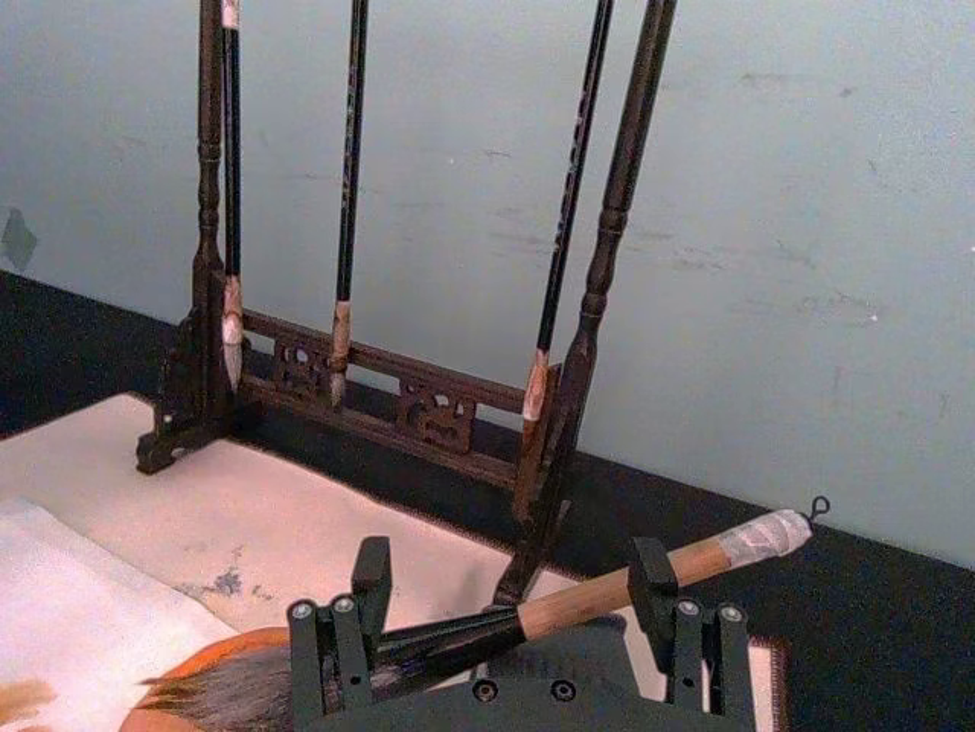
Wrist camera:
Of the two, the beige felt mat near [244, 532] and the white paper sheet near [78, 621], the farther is the beige felt mat.
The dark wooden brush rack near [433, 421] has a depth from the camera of 0.353 m.
